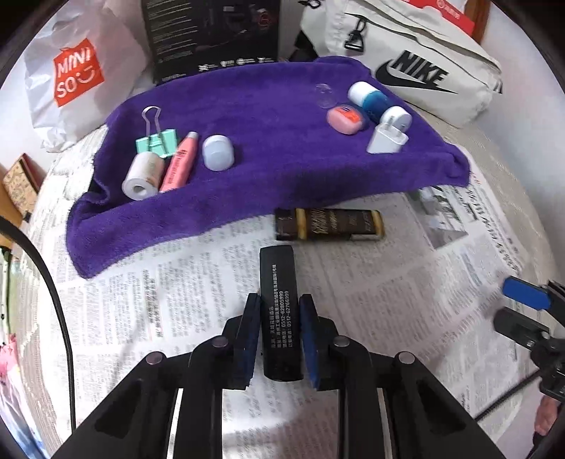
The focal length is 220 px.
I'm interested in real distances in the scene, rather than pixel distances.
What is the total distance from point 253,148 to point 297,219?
0.278 feet

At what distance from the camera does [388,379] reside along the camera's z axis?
62 mm

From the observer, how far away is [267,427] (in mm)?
91

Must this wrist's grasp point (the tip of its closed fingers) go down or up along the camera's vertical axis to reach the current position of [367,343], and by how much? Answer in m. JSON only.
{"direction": "down", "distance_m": 0.025}

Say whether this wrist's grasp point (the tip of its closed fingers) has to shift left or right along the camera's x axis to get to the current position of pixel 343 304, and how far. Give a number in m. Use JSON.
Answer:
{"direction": "right", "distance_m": 0.040}

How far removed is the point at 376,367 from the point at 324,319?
34 millimetres

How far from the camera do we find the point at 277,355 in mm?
104

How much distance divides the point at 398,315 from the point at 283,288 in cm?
8.0

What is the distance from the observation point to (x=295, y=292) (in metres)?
0.119

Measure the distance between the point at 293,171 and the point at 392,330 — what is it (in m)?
0.119

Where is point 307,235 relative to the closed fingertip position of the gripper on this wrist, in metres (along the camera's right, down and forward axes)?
(0.018, -0.041, 0.007)

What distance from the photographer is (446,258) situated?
5.61 inches

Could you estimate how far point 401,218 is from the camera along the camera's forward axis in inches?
6.19

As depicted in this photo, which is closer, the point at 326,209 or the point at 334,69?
the point at 326,209

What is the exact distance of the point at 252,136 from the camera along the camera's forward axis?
183mm

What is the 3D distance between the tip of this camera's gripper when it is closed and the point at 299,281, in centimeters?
1.8

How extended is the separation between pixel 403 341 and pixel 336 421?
0.066 m

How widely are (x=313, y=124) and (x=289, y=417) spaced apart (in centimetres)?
24.4

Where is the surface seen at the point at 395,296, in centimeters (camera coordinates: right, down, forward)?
(7.9, 3.5, 12.9)

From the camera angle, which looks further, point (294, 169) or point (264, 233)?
point (264, 233)

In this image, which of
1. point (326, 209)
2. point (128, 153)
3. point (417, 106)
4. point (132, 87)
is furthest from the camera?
point (417, 106)

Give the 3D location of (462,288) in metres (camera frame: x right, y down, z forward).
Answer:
(0.152, 0.036, 0.130)

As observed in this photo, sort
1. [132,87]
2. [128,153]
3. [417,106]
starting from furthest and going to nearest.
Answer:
[417,106]
[132,87]
[128,153]

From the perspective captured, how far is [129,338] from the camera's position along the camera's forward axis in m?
0.112

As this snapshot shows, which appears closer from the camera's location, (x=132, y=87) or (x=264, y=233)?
(x=264, y=233)

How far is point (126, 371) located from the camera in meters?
0.100

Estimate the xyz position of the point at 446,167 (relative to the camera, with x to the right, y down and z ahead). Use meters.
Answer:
(0.162, -0.076, 0.153)
